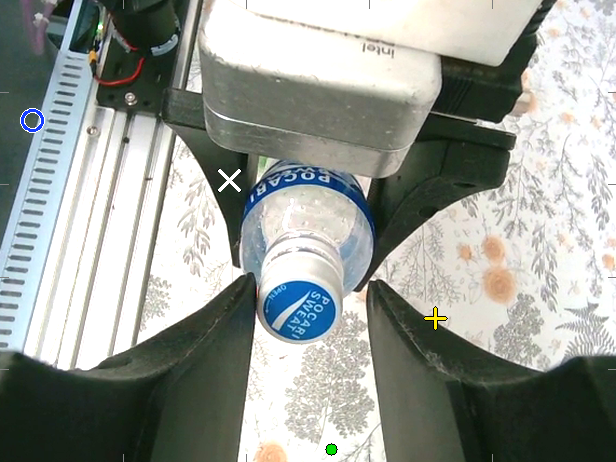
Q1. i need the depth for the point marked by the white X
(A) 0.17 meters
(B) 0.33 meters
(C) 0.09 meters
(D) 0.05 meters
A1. A

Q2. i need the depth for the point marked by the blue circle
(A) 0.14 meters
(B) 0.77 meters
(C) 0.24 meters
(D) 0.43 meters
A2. D

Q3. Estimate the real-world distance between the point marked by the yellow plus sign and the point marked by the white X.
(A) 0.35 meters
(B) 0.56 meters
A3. A

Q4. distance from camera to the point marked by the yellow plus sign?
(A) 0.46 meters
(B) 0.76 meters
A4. A

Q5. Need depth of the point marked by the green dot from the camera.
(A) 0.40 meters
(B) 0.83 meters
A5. A

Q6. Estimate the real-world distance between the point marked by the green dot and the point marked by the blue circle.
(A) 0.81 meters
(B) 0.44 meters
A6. B

